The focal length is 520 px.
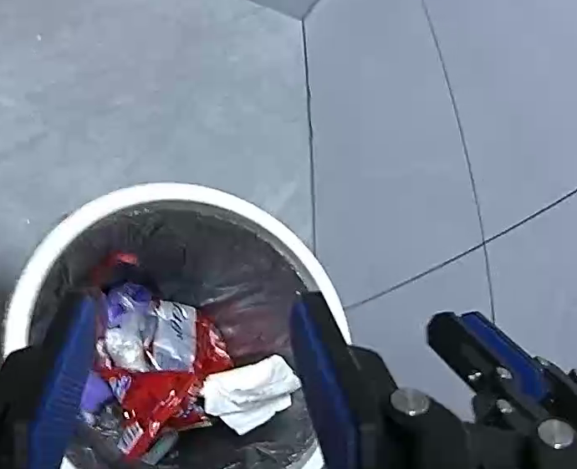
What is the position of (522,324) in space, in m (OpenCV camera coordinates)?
(0.201, 0.080, 0.403)

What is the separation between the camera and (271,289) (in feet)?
1.392

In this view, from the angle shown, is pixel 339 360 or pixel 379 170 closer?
pixel 339 360

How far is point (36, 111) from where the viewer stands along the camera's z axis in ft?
1.969

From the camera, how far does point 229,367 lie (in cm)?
46.5

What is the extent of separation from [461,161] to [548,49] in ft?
0.485

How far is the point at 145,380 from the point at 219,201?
6.09 inches

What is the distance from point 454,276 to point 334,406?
1.407 ft

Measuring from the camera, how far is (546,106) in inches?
16.43

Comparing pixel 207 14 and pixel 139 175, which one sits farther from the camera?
pixel 207 14

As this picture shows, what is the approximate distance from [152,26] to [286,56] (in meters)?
0.250

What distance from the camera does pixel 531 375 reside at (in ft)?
0.642

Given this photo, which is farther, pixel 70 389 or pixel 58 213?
pixel 58 213

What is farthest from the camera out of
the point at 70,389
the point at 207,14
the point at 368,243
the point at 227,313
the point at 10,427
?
the point at 207,14

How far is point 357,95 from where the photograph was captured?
722 millimetres

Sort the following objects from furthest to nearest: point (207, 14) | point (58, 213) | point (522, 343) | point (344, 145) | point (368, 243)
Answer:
point (207, 14)
point (344, 145)
point (368, 243)
point (58, 213)
point (522, 343)

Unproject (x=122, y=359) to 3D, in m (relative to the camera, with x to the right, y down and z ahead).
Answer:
(-0.129, 0.104, 0.391)

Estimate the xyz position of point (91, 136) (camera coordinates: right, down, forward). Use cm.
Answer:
(-25.8, -12.7, 63.2)

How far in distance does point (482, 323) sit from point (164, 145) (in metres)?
0.553

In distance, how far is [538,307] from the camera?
0.394 m

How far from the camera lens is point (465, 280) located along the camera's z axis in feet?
1.560

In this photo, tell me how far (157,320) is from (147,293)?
40 mm

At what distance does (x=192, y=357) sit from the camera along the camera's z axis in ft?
1.400
